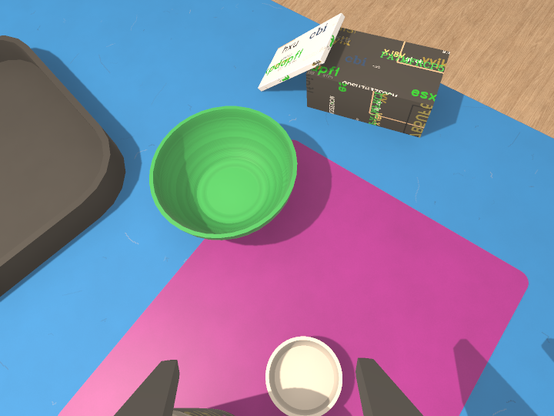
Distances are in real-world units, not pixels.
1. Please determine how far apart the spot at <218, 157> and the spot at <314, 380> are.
around 0.200 metres
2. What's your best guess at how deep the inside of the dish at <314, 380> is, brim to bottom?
around 0.011 metres
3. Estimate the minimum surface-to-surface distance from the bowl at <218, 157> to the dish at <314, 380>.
around 0.080 metres
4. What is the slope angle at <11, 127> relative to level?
around 0 degrees
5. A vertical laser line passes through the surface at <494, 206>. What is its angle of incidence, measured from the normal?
around 0 degrees
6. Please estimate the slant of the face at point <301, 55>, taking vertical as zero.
around 47 degrees
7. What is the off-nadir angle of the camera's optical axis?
around 24 degrees
